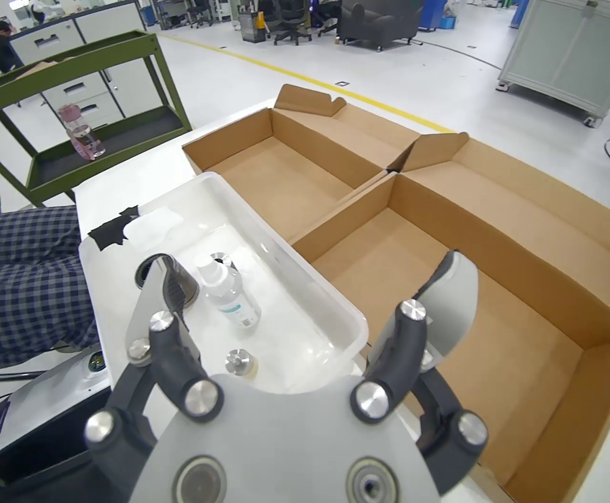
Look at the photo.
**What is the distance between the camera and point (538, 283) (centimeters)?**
24 centimeters.

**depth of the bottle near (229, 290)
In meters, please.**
0.21 meters.

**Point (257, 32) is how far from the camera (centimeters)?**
320 centimeters.

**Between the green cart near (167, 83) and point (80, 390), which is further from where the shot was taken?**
The green cart near (167, 83).

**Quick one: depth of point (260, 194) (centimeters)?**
43 centimeters.

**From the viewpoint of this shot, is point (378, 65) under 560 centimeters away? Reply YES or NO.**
YES.

